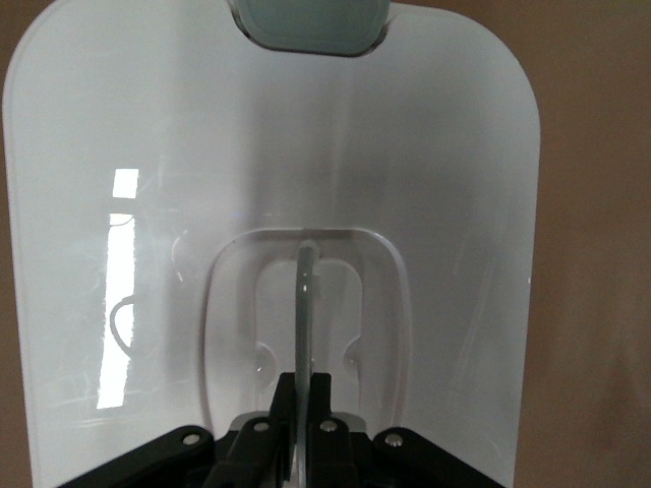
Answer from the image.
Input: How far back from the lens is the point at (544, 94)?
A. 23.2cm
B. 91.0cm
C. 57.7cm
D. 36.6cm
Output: D
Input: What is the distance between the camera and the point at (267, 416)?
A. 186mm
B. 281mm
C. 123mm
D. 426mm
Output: C
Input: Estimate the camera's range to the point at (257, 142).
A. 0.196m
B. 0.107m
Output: A
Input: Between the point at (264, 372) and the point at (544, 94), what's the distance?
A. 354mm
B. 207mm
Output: A
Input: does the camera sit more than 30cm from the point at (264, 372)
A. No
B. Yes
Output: A
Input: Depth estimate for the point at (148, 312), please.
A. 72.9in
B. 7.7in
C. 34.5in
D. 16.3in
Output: B
